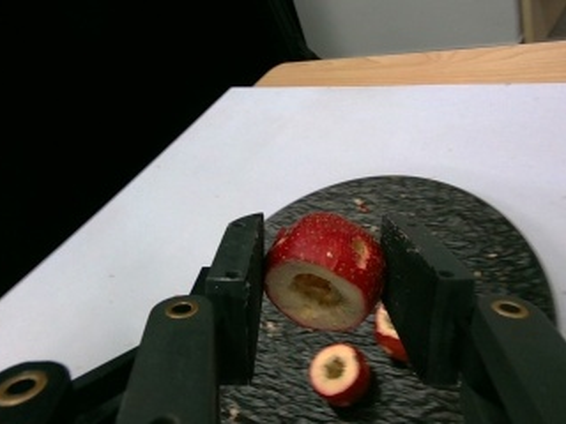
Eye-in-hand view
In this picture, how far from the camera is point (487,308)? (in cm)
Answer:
~7.0 centimeters
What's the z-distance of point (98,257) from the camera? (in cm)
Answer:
~44.7 centimeters
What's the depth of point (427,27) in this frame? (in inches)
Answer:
~39.9 inches
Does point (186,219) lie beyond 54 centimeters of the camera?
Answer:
no
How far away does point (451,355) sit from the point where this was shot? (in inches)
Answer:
~3.0 inches
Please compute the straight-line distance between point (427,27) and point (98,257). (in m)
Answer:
~0.988 meters
